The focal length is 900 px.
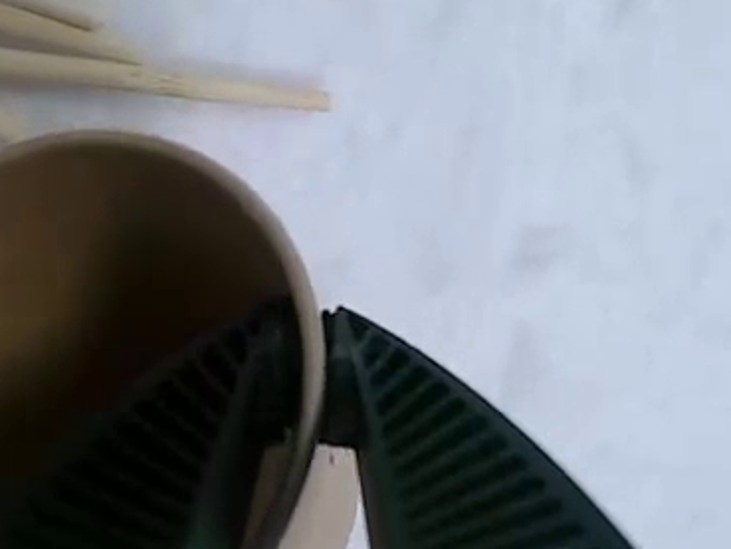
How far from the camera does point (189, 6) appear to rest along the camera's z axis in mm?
176

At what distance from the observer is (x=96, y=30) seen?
174 mm

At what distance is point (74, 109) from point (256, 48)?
3.9 centimetres

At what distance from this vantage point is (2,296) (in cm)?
15.7

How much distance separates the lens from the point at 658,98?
0.643 ft

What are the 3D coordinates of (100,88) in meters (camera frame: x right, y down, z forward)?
(-0.053, -0.037, 0.177)

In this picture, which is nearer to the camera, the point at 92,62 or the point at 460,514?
the point at 460,514

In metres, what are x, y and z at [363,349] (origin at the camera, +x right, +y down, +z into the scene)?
(0.000, 0.010, 0.124)

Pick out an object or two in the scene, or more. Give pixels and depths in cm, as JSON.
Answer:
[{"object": "cup", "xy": [6, 341], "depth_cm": 16.1}]

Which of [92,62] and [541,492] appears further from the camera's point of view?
[92,62]

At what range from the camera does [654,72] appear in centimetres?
19.4

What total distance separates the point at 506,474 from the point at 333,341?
0.120 feet

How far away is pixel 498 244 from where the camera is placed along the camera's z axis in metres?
0.20

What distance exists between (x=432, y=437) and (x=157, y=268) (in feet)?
0.27

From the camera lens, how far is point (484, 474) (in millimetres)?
100

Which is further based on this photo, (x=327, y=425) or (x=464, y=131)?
(x=464, y=131)

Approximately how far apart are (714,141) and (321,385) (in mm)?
120

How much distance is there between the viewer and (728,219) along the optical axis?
8.10 inches
